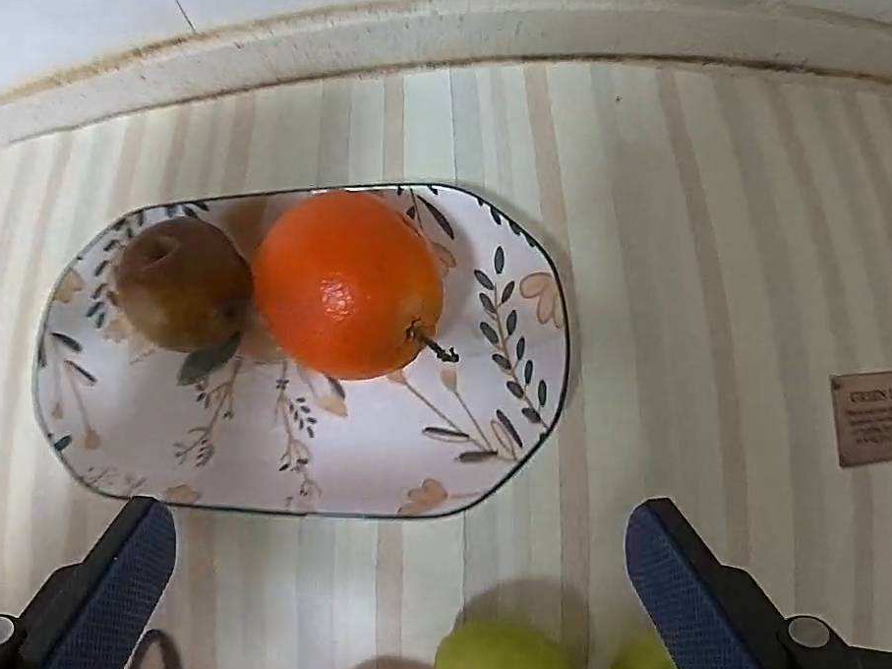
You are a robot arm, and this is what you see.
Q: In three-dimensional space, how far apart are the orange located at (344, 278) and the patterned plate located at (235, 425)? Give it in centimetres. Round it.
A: approximately 11 centimetres
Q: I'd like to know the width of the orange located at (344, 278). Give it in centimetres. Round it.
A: approximately 8 centimetres
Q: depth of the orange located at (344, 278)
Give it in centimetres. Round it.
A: approximately 23 centimetres
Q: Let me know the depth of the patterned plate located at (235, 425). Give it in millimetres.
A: approximately 293 millimetres
